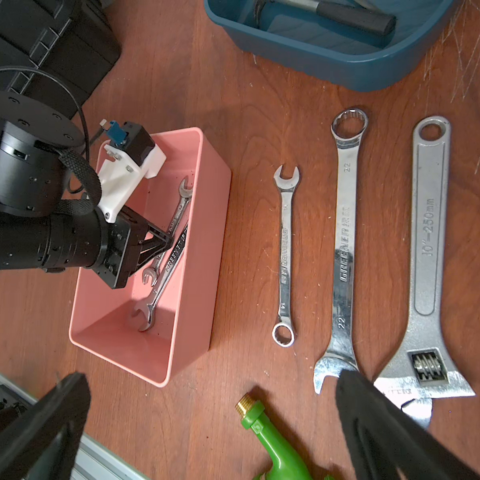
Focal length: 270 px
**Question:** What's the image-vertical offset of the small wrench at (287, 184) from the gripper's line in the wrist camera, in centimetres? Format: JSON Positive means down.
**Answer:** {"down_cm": -0.5}

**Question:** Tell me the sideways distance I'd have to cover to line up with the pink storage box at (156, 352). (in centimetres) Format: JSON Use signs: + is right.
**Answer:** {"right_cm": -7.2}

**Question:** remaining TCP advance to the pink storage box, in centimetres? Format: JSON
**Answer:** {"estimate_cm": 16.1}

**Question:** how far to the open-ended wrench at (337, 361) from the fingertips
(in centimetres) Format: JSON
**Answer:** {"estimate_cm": 19.2}

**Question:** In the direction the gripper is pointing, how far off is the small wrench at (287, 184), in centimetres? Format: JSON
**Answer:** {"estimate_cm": 22.4}

